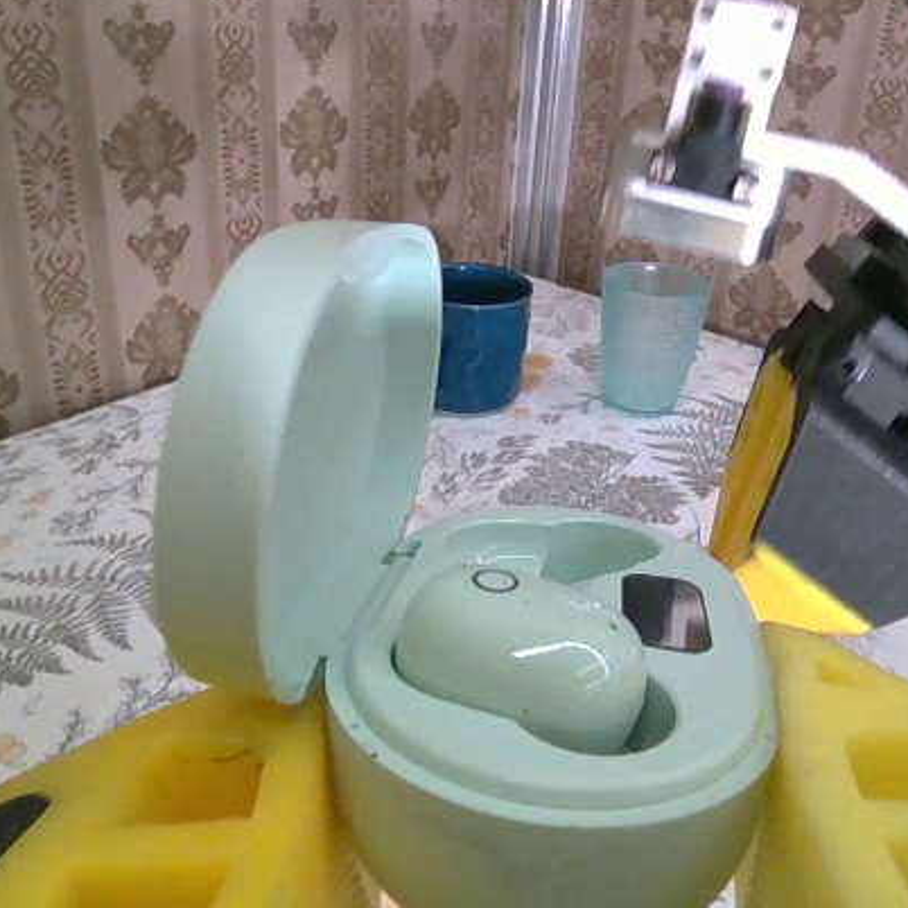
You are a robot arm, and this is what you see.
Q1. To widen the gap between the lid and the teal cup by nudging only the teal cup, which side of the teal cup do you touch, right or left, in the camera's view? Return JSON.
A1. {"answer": "left"}

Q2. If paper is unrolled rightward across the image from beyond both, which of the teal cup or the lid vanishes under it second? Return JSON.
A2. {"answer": "the teal cup"}

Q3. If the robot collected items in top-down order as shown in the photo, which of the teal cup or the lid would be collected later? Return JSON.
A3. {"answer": "the lid"}

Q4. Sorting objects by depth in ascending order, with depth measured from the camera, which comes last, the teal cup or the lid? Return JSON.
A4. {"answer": "the teal cup"}

